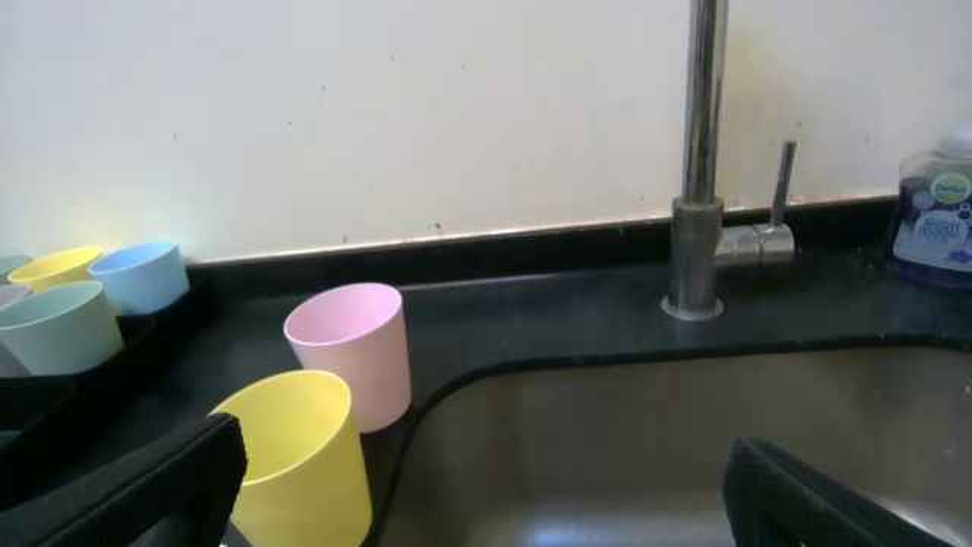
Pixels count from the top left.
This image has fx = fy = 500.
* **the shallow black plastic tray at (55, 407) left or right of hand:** left
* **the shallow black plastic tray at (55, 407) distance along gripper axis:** 0.153 m
